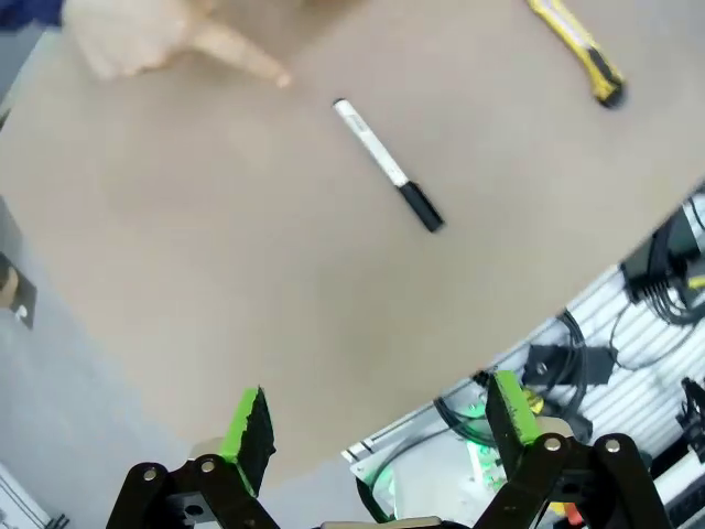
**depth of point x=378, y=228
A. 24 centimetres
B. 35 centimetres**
B

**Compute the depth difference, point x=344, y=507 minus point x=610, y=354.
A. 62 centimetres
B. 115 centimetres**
B

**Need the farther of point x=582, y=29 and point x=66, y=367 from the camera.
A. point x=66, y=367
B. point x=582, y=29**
A

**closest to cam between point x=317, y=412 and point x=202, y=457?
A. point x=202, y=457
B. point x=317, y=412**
A

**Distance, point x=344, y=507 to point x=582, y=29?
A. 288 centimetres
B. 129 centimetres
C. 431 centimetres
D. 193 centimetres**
D

